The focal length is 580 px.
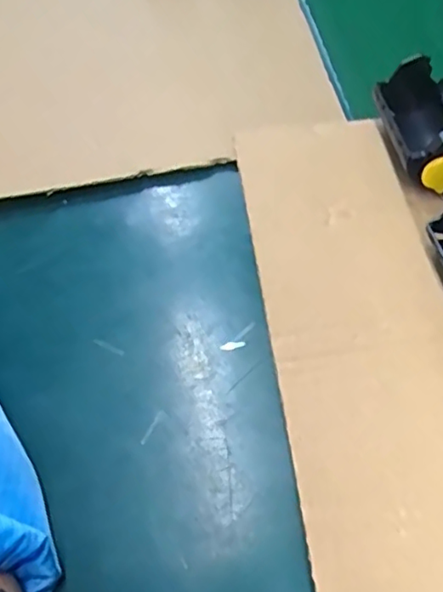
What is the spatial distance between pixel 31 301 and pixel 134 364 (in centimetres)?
7.2

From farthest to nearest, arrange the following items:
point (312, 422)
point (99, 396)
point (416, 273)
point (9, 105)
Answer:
point (9, 105) > point (99, 396) > point (416, 273) > point (312, 422)

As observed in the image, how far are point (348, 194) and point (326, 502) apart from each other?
0.156 metres

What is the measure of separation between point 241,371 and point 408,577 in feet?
0.433

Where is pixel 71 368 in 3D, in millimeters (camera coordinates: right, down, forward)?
(-82, 40, 330)

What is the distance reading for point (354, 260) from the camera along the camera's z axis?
289 millimetres

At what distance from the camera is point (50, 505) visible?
301 millimetres

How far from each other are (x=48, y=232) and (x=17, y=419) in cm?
11.3

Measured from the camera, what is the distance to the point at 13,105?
389 mm

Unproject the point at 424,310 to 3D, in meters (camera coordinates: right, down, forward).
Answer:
(0.100, 0.007, 0.279)

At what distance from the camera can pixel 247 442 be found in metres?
0.308

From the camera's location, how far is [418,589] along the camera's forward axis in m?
0.231

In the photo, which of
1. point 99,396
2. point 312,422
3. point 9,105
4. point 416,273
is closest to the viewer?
point 312,422

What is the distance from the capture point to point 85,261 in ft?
1.151

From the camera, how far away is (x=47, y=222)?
0.368 m

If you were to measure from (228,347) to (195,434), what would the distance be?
0.051 metres

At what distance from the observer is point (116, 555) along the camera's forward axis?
28.7cm

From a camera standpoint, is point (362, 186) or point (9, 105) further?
point (9, 105)

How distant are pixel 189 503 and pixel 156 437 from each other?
38 millimetres

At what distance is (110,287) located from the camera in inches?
13.54

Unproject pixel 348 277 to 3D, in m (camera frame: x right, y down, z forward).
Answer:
(0.063, -0.009, 0.284)

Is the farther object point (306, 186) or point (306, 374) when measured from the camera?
point (306, 186)

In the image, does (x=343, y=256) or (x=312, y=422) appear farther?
(x=343, y=256)
